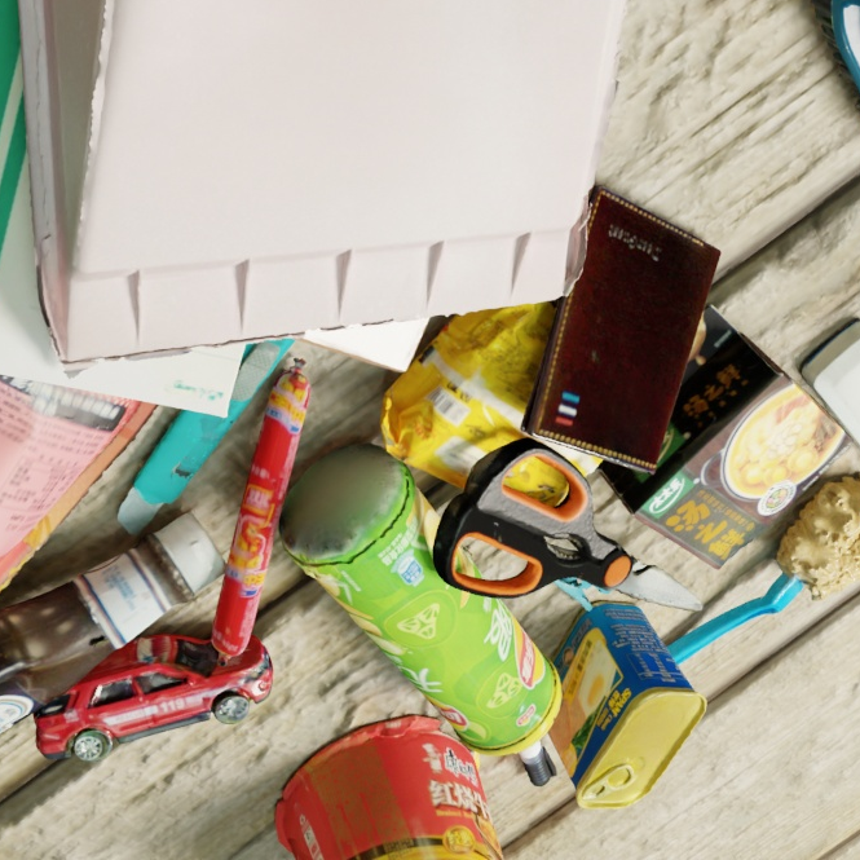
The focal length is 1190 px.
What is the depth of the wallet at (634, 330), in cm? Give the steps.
Edges: (658, 217), (587, 452)
True size ≈ 12.0 cm
Size in the image = sqrt((658 - 587)^2 + (452 - 217)^2) = 245 px
Depth = focal length * true size / size in the image = 1190 * 12.0 / 245 = 58.3 cm
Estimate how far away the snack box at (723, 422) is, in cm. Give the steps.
Edges: (780, 368), (643, 522)
True size ≈ 11.7 cm
Size in the image = sqrt((780 - 643)^2 + (522 - 368)^2) = 206 px
Depth = focal length * true size / size in the image = 1190 * 11.7 / 206 = 67.6 cm
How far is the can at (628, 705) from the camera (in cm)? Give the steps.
Edges: (618, 602), (618, 808)
True size ≈ 12.9 cm
Size in the image = 808 - 602 = 206 px
Depth = focal length * true size / size in the image = 1190 * 12.9 / 206 = 74.5 cm
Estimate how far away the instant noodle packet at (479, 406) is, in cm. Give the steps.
Edges: (461, 315), (461, 487)
True size ≈ 8.7 cm
Size in the image = 487 - 315 = 172 px
Depth = focal length * true size / size in the image = 1190 * 8.7 / 172 = 60.2 cm
